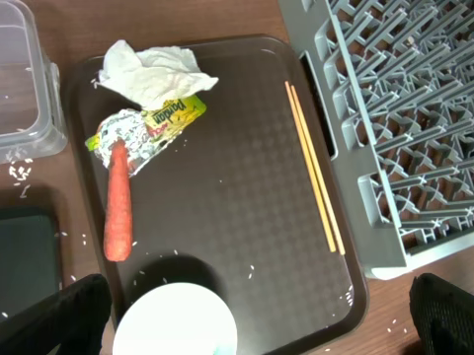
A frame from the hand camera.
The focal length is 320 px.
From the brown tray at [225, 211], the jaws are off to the right as seen in the photo.
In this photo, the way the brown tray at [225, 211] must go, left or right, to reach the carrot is left.
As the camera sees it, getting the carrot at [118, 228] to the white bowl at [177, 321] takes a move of 5.9 cm to the right, 10.5 cm down and 1.2 cm forward.
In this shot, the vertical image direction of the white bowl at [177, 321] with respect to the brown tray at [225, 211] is down.
